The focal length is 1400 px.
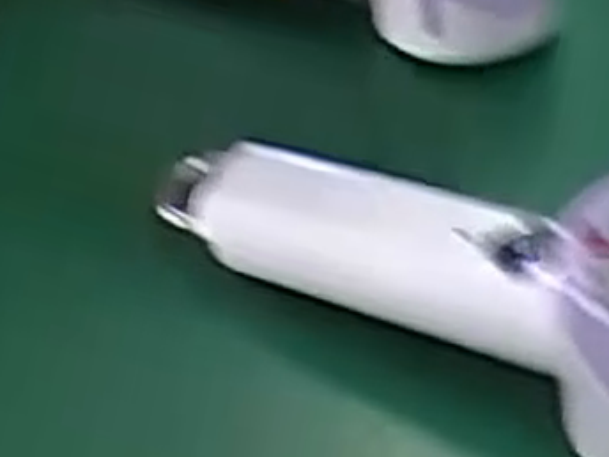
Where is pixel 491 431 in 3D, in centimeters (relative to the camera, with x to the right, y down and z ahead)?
(5.3, 5.8, 40.3)

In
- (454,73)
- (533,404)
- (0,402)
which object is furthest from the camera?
(0,402)

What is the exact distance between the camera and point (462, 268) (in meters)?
0.375

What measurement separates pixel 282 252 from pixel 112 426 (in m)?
0.184

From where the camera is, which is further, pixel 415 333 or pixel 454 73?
pixel 454 73

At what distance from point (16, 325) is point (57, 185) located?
0.060 metres

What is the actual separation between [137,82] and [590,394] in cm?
22.5

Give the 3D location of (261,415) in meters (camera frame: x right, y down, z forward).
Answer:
(-0.017, 0.073, 0.542)

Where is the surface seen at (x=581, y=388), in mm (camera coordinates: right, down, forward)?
(70, 41, 363)

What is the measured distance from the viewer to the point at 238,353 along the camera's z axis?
0.527 metres

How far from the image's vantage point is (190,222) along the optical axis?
0.426m

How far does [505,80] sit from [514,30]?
0.019 meters

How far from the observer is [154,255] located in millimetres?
530

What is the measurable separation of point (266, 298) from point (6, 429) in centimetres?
18.9

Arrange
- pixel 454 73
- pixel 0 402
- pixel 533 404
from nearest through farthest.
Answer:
pixel 533 404, pixel 454 73, pixel 0 402

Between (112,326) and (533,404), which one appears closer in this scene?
(533,404)

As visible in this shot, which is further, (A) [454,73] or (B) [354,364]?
(A) [454,73]

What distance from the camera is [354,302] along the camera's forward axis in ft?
1.317

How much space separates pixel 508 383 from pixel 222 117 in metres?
0.170

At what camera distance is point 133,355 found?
0.543m

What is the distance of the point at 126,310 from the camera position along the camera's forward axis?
0.540 meters

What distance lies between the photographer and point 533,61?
491mm

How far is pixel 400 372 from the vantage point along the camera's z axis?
411mm
